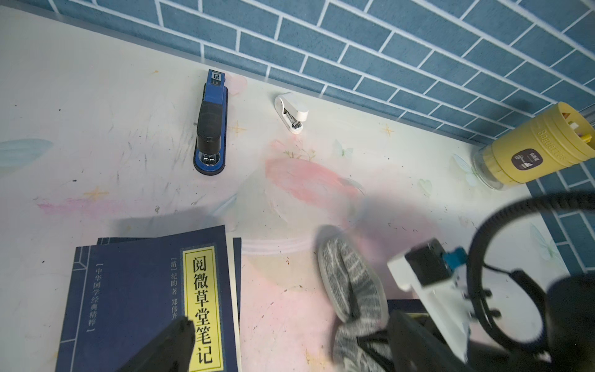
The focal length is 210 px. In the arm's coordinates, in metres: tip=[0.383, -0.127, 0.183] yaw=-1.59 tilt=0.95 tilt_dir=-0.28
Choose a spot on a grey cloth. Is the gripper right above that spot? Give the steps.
Grey cloth: pixel (352, 283)
Spot straight below the gripper: (241, 308)
Error right in the picture ≈ 0.141 m
Error up in the picture ≈ 0.026 m
Picture right, in the arm's axes = (cos(yaw), sin(yaw)) = (cos(-1.59), sin(-1.59)) = (-0.019, -1.000)
Picture up, in the arm's axes = (-sin(yaw), cos(yaw)) = (1.000, -0.019)
Move = error right × picture right + error up × picture up = 0.141 × (-0.019, -1.000) + 0.026 × (1.000, -0.019) = (0.023, -0.141) m
New position = tip + move = (0.383, -0.127) + (0.023, -0.141) = (0.406, -0.268) m
Length of the move = √(0.023² + (-0.141)²) = 0.143 m
Lined up (within 0.02 m)? 0.143 ≥ 0.02, so no
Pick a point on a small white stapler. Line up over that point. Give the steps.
Small white stapler: pixel (292, 110)
Spot straight below the gripper: (241, 308)
Error right in the picture ≈ 0.052 m
Error up in the picture ≈ 0.268 m
Picture right, in the arm's axes = (cos(yaw), sin(yaw)) = (cos(-1.59), sin(-1.59)) = (-0.019, -1.000)
Picture up, in the arm's axes = (-sin(yaw), cos(yaw)) = (1.000, -0.019)
Move = error right × picture right + error up × picture up = 0.052 × (-0.019, -1.000) + 0.268 × (1.000, -0.019) = (0.267, -0.057) m
New position = tip + move = (0.383, -0.127) + (0.267, -0.057) = (0.650, -0.184) m
Length of the move = √(0.267² + (-0.057)²) = 0.273 m
Already lined up (within 0.02 m)? 0.273 ≥ 0.02, so no
